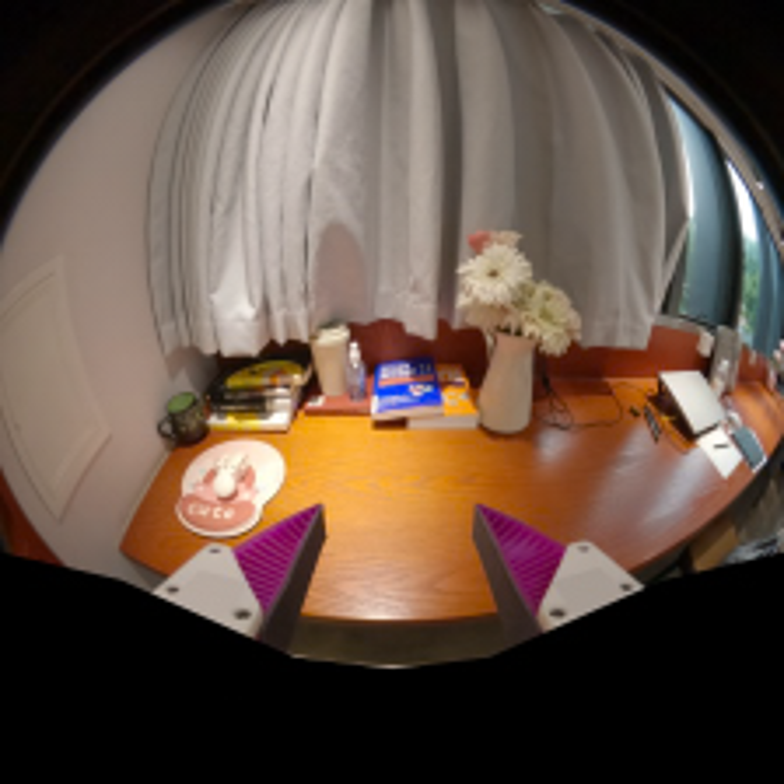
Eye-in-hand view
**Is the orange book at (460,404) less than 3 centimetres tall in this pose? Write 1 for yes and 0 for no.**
0

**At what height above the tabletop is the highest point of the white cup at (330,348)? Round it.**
18 centimetres

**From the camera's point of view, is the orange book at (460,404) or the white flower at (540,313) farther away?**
the orange book

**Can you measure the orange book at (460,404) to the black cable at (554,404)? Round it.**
27 centimetres

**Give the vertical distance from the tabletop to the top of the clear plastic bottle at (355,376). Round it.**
15 centimetres

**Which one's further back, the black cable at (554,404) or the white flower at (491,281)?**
the black cable

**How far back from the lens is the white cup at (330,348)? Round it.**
63 centimetres

